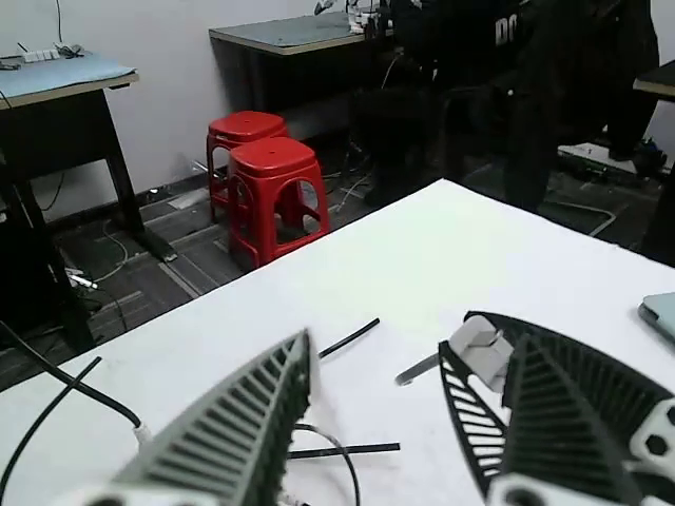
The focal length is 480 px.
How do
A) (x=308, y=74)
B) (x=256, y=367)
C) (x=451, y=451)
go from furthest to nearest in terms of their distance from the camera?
(x=308, y=74) → (x=451, y=451) → (x=256, y=367)

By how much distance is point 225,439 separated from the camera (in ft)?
0.295

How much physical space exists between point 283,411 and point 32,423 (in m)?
0.337

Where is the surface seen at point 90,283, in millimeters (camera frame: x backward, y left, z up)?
(-1262, 623, -92)

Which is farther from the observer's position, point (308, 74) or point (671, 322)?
point (308, 74)

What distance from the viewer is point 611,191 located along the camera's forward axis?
1595 mm

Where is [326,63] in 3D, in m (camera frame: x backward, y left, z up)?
(-1.697, 0.004, 0.652)

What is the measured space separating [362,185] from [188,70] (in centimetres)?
68.0

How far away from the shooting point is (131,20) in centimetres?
138.2

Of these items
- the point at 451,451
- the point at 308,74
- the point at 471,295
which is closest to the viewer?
the point at 451,451

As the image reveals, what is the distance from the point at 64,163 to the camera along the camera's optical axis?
3.508 ft

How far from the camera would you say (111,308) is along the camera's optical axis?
3.938 feet

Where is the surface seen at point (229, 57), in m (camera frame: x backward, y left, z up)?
(-1.616, 0.331, 0.642)

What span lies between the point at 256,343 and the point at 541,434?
34.4cm

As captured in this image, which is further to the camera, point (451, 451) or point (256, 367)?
point (451, 451)

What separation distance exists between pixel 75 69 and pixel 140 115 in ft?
1.439

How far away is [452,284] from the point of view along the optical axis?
47.6 centimetres

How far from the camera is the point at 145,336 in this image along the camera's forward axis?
41.7 centimetres

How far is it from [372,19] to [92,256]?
40.34 inches

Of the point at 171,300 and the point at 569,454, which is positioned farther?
the point at 171,300

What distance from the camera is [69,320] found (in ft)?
3.499

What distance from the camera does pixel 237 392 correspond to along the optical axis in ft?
0.336

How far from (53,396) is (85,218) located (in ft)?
4.330
